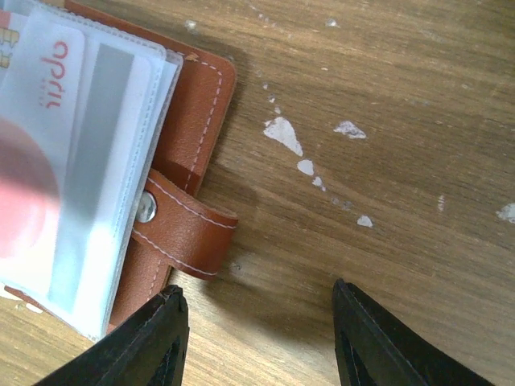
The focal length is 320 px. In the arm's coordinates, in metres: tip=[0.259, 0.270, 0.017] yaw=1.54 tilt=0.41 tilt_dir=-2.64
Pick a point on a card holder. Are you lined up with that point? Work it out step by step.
Card holder: pixel (188, 235)
Spot straight below the gripper: (264, 294)
Gap right in the picture: about -0.019 m
Gap up in the picture: about 0.022 m
Picture right, in the arm's axes = (cos(yaw), sin(yaw)) = (cos(1.54), sin(1.54)) = (0.031, 1.000)
Picture up, in the arm's axes = (-sin(yaw), cos(yaw)) = (-1.000, 0.031)
Move = gap right * picture right + gap up * picture up = -0.019 * (0.031, 1.000) + 0.022 * (-1.000, 0.031) = (-0.023, -0.018) m
Target = tip + move = (0.259, 0.270) + (-0.023, -0.018) = (0.236, 0.252) m
Length of the move = sqrt((-0.023)^2 + (-0.018)^2) = 0.029 m
Lined up (within 0.02 m)? 0.029 >= 0.02, so no
